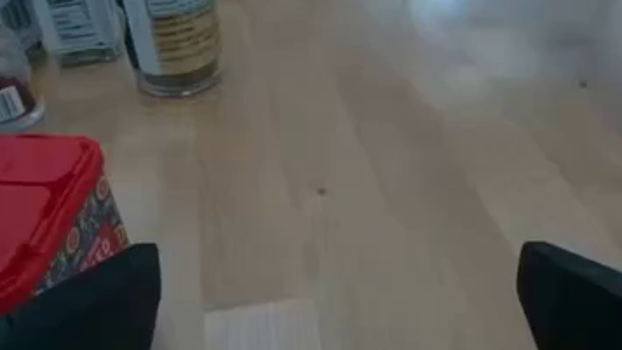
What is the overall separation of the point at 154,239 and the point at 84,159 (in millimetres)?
84

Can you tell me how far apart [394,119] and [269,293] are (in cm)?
13.2

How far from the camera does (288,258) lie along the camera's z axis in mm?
239

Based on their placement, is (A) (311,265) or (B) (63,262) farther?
(A) (311,265)

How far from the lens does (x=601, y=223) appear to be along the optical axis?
0.250 m

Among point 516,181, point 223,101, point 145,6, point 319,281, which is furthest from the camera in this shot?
point 223,101

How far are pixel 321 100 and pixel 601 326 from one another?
0.257m

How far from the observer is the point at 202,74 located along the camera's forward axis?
0.337 m

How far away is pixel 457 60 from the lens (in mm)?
360

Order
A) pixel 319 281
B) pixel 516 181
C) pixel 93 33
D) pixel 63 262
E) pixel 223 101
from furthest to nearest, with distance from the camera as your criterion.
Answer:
pixel 93 33 > pixel 223 101 > pixel 516 181 > pixel 319 281 > pixel 63 262

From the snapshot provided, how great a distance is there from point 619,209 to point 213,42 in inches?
9.06

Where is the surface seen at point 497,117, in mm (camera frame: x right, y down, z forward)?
(101, -31, 311)

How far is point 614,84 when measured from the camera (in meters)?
0.334

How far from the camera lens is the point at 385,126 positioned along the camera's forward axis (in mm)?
309

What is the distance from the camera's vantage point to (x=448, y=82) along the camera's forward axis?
0.339 meters

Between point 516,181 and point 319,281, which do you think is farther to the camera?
point 516,181

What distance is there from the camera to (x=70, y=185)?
0.163 meters

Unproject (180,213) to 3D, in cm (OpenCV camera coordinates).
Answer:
(-6.1, 1.8, 26.0)

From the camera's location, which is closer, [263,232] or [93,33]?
[263,232]

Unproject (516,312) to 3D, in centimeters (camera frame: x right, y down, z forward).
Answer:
(7.7, 5.2, 21.7)

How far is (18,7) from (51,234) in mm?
276

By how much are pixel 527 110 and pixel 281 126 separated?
0.136 metres

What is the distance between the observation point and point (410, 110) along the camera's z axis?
0.318 meters
